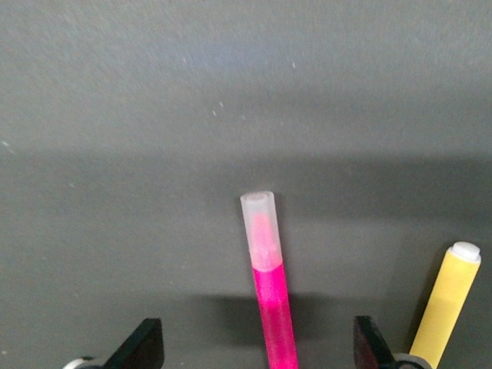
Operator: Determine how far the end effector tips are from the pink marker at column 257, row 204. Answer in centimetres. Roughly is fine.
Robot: Around 7 cm, I'd say.
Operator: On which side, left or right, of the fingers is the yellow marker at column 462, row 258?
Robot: It's right for the yellow marker at column 462, row 258.
